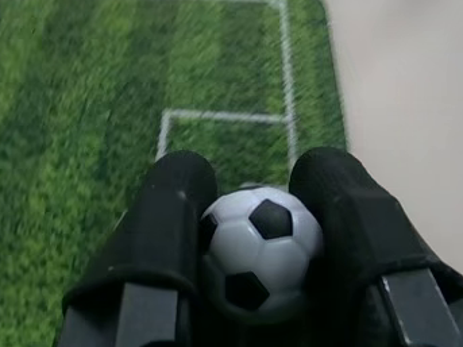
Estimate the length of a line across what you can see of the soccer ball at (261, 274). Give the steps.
Physical span ≈ 2.0 cm
Edge pixels: (261, 188), (261, 323)
Span in the image = 323 − 188 = 135 px
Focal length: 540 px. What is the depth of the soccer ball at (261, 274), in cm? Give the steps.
Distance = focal length × physical span ÷ span in the image = 540 × 2.0 ÷ 135 = 8.0 cm
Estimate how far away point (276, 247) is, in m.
0.08
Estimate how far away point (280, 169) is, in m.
0.12
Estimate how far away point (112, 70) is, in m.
0.15
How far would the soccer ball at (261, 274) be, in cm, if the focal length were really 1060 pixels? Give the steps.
Distance = focal length × physical span ÷ span in the image = 1060 × 2.0 ÷ 135 = 15.7 cm
